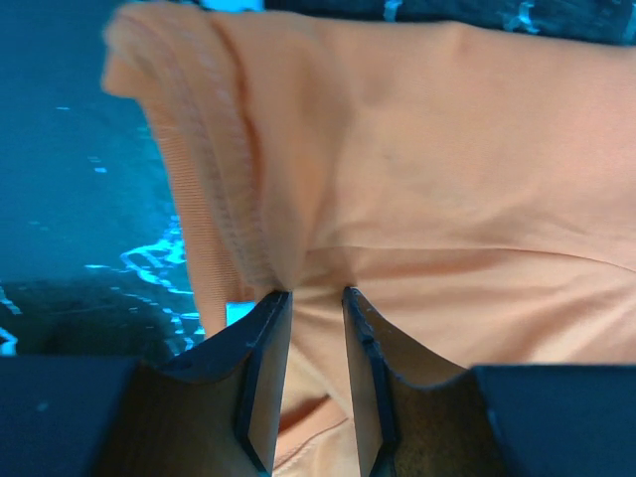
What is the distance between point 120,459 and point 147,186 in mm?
104

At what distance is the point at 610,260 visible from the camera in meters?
0.158

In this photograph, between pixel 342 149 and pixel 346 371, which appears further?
pixel 346 371

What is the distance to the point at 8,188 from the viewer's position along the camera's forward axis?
0.117 metres

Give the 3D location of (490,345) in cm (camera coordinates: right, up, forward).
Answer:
(7.8, -4.7, 17.5)

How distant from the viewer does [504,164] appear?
0.428ft

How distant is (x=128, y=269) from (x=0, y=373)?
112 millimetres

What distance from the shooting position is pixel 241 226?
127mm

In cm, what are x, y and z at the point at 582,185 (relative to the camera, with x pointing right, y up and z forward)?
(9.5, 2.1, 13.9)

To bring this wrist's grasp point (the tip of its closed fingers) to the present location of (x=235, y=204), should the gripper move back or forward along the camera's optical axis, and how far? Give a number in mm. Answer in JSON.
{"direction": "back", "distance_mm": 26}

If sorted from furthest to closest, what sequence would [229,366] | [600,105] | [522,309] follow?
[522,309]
[600,105]
[229,366]

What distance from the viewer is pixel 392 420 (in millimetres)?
54

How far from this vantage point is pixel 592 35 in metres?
0.114

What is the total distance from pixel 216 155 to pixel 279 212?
1.06 inches

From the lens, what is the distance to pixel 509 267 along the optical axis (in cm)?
15.3

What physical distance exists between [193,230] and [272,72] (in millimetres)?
57

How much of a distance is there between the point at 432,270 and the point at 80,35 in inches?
5.25

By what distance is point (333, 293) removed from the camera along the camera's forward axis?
15.0 cm

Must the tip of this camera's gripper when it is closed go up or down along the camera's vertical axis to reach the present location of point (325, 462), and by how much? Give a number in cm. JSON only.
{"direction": "down", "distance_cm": 9.7}

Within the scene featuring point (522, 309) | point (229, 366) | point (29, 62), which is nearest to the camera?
point (229, 366)

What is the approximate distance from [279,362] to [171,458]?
7.2cm

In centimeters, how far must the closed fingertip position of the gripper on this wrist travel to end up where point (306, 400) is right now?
6.3

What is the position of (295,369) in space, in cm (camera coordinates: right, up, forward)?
(-1.0, -5.5, 16.7)

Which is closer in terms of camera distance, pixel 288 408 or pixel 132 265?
pixel 132 265

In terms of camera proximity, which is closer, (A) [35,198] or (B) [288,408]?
(A) [35,198]

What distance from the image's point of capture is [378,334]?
91 millimetres

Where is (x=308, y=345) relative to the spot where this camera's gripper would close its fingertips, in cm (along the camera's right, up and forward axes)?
(-0.3, -2.3, 1.1)
